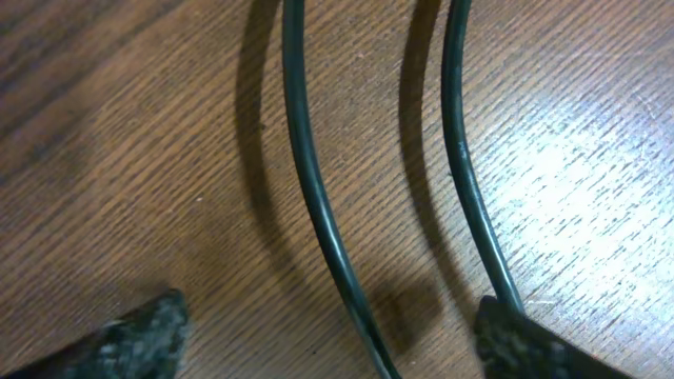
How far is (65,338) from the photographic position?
9.9 centimetres

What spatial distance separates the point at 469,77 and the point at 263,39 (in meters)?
0.064

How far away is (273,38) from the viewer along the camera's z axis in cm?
10.0

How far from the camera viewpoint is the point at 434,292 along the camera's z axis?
108 millimetres

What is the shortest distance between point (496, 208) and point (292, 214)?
0.065 m

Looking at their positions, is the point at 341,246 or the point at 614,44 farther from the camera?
the point at 614,44

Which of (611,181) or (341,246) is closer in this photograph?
(341,246)

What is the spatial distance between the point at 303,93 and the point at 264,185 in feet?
0.100

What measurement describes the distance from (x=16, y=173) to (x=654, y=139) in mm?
198

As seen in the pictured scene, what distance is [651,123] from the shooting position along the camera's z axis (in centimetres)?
11.2

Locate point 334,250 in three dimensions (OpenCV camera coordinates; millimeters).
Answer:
(-1, 15, 86)

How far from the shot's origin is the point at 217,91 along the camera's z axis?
100 millimetres

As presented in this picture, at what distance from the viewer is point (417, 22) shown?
4.09 inches

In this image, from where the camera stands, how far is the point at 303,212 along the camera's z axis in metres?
0.104

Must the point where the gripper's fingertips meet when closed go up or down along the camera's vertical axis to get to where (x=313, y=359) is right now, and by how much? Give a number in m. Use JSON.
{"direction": "down", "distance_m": 0.019}

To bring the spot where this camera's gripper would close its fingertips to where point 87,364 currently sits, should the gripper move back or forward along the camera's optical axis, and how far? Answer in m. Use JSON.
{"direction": "back", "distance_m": 0.038}

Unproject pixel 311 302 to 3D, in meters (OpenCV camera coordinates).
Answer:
(-0.008, 0.035, 0.105)

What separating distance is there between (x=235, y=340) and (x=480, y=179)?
91mm

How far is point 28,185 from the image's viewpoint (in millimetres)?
96

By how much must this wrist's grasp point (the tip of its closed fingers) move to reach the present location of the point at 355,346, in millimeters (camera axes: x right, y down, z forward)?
(6, 16, 12)

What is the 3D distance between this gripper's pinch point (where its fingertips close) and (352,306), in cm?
0.8

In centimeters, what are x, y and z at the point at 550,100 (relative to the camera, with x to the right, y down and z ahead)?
(6.8, -2.9, 10.9)

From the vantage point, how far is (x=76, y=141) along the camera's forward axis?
0.097 m

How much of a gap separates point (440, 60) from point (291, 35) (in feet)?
0.153
